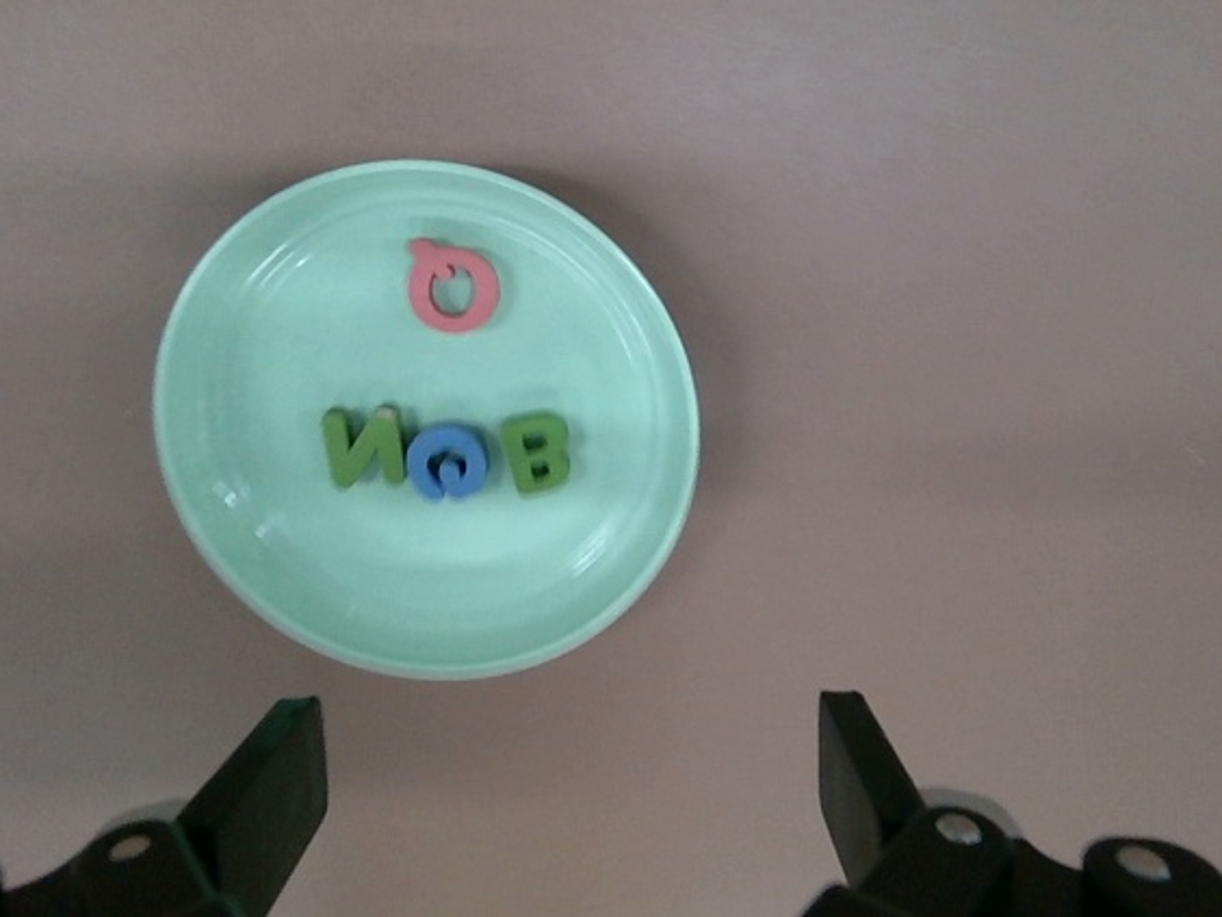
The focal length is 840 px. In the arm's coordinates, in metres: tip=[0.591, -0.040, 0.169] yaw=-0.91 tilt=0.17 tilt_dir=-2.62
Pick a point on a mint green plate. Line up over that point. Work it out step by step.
Mint green plate: at (291, 324)
Going straight down, the gripper lands at: (604, 437)
Gap right in the image ≈ -0.115 m
Gap up in the image ≈ 0.045 m
Image right, in the arm's axes = (cos(yaw), sin(yaw)) = (cos(-0.91), sin(-0.91)) = (0.614, -0.790)
Image up, in the arm's axes = (-sin(yaw), cos(yaw)) = (0.790, 0.614)
Move = gap right × image right + gap up × image up = -0.115 × (0.614, -0.790) + 0.045 × (0.790, 0.614) = (-0.035, 0.118) m
Target = tip + move = (0.591, -0.040) + (-0.035, 0.118) = (0.556, 0.078) m
Distance to move = √((-0.035)² + 0.118²) = 0.123 m
Lined up already (within 0.02 m)? 0.123 ≥ 0.02, so no
